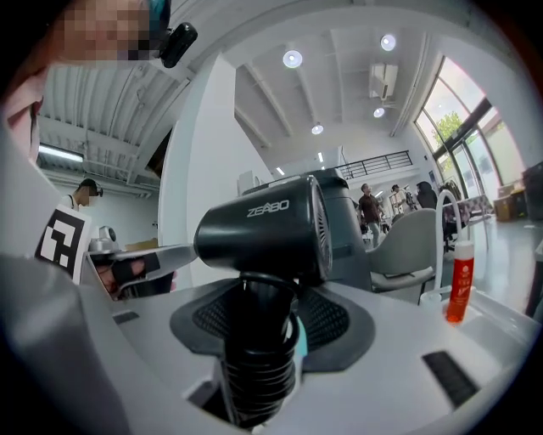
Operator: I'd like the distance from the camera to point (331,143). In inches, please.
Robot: approximately 193.0 in
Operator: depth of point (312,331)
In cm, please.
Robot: approximately 7.7 cm
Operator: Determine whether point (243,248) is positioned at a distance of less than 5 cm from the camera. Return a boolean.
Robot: false
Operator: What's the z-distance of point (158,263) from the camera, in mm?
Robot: approximately 99 mm
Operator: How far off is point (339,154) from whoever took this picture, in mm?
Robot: approximately 4980 mm
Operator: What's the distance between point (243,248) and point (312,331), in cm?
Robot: approximately 8.6 cm
